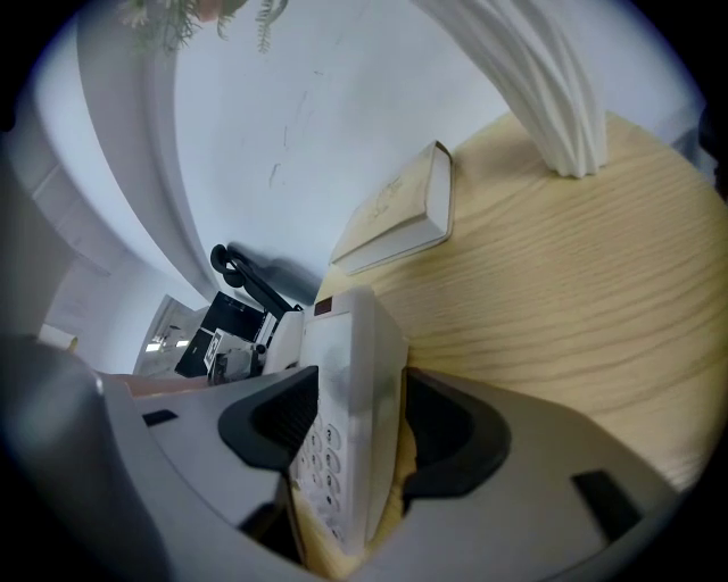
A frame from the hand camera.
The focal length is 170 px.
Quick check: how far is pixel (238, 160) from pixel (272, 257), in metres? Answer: Around 0.423 metres, point to point.
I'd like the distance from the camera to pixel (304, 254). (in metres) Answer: It's about 0.596 metres away.
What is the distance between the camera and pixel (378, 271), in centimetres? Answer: The depth is 24.8 centimetres.
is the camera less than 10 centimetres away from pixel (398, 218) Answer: No
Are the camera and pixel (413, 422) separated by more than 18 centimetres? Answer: No
